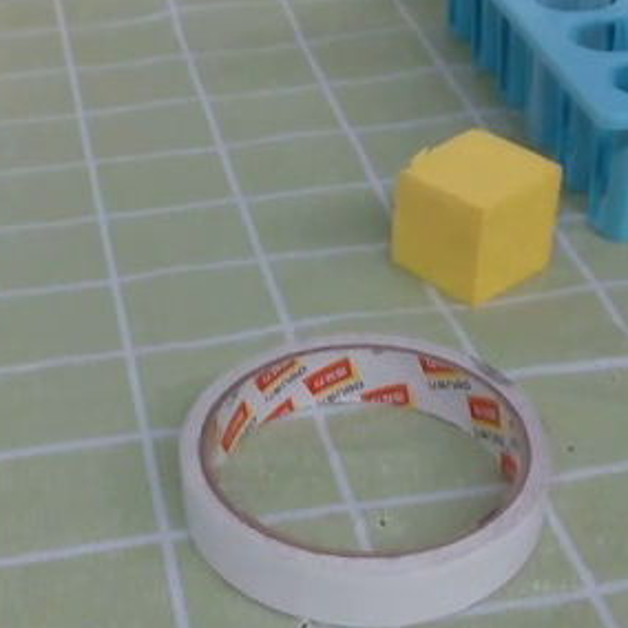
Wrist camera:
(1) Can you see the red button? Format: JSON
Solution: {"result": false}
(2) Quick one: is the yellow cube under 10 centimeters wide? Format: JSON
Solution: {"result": true}
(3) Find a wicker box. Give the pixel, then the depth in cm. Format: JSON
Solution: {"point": null, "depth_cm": null}
